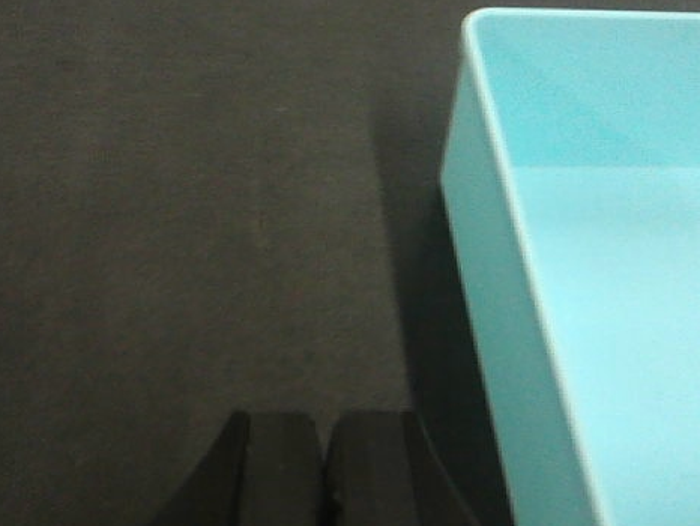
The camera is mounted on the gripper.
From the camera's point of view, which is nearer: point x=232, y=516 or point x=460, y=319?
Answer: point x=232, y=516
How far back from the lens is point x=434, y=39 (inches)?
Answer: 19 inches
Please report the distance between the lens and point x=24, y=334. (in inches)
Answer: 14 inches
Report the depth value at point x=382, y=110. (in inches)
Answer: 18 inches
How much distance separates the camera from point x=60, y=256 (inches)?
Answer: 15 inches
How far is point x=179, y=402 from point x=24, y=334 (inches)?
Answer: 3 inches
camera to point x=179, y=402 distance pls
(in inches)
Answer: 13 inches
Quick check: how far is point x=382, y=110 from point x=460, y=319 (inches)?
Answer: 6 inches
